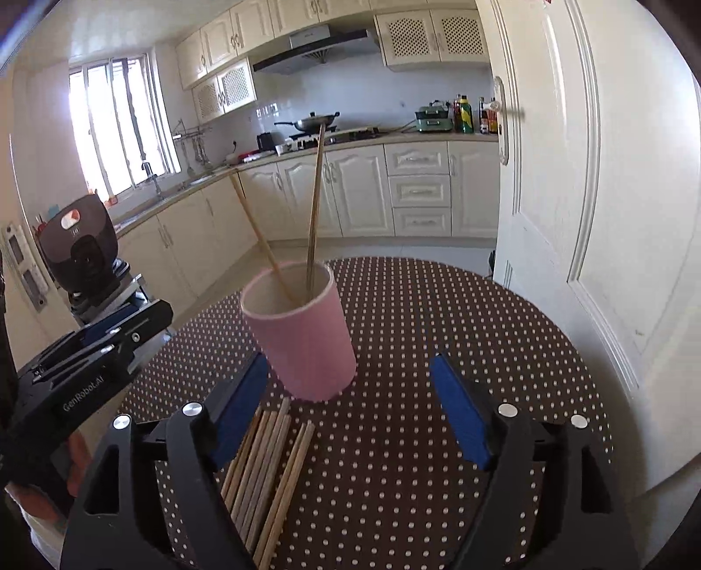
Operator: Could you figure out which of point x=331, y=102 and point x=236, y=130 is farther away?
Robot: Point x=236, y=130.
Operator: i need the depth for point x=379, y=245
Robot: 1.91 m.
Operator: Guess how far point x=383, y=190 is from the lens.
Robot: 1.68 m.
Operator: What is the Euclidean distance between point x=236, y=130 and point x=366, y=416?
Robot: 2.78 m.
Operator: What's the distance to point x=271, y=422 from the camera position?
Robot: 0.22 m.
